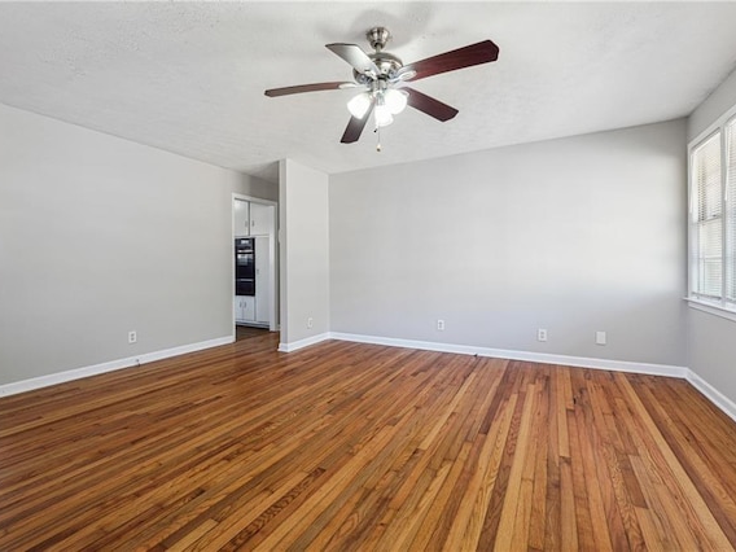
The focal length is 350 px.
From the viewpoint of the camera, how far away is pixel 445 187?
4593mm

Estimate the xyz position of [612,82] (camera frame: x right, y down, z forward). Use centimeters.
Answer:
(182, -145, 271)

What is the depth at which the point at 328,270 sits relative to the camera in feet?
17.7

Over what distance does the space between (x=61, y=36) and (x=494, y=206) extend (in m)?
4.11

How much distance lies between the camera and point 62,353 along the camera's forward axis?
3.28 meters

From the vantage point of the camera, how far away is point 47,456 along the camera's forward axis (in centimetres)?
201

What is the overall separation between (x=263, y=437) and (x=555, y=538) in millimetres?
1663

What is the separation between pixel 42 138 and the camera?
3125 mm

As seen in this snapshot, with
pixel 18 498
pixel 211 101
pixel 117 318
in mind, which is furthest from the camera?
pixel 117 318

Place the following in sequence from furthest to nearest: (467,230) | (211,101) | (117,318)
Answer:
1. (467,230)
2. (117,318)
3. (211,101)

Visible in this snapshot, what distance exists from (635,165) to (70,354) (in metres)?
5.94

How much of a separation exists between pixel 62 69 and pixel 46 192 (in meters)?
1.37

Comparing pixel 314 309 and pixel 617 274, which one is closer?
pixel 617 274

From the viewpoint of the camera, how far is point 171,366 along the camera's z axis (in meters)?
3.86

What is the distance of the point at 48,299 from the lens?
319 cm

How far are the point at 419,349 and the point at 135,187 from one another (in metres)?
3.95

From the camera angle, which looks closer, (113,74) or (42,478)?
(42,478)

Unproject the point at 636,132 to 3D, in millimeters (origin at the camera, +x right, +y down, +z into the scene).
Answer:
(2694, -1439, 3654)

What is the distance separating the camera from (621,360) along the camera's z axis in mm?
3778

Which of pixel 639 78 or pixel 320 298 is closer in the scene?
pixel 639 78

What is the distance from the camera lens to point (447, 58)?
1820 millimetres

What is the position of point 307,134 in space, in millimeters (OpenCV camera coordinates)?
(-637, -1478, 3652)

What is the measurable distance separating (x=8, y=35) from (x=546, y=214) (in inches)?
184
